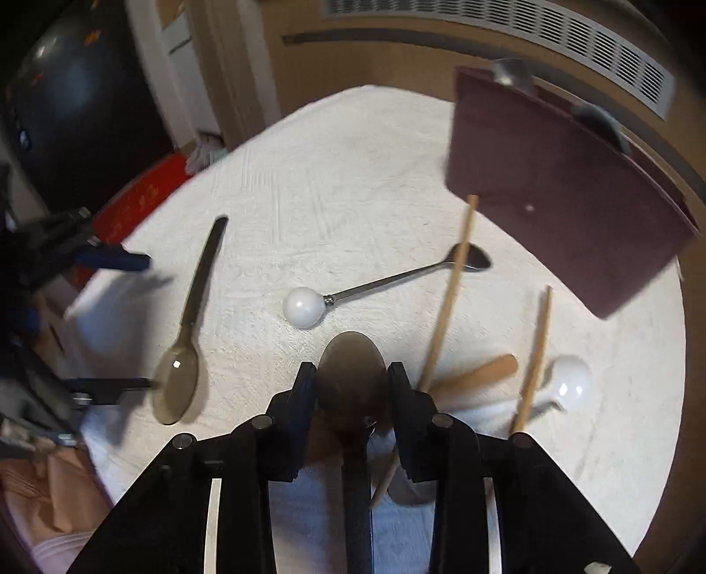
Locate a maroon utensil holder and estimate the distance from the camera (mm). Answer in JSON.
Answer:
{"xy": [564, 198], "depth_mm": 112}

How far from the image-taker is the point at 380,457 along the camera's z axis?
11.2 centimetres

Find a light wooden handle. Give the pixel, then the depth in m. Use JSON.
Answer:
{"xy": [480, 375], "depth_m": 0.125}

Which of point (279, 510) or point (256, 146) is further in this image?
point (256, 146)

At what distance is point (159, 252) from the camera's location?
19.4cm

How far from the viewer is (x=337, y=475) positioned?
0.109m

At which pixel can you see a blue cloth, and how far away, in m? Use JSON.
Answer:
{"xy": [318, 512], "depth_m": 0.099}

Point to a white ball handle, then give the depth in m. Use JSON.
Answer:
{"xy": [304, 307], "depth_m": 0.144}

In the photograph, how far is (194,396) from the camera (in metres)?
0.131

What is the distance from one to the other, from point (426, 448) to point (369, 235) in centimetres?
14.1

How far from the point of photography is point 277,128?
0.287 m

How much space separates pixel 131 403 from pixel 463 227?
10.38 inches

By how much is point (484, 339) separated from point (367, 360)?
0.071 m

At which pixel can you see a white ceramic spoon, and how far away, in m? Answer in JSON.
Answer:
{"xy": [569, 384], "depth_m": 0.117}

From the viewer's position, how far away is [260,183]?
8.84 inches

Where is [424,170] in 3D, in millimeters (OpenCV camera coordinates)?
(65, -116, 218)

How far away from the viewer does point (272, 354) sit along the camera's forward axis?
0.142m

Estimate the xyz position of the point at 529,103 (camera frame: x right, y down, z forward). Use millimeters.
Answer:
(94, -105, 92)

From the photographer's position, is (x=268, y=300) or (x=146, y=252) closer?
(x=268, y=300)

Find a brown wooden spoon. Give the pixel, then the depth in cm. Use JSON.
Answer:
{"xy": [350, 375], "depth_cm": 11.2}

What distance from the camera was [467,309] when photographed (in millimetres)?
148

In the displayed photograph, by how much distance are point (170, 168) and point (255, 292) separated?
1777 millimetres
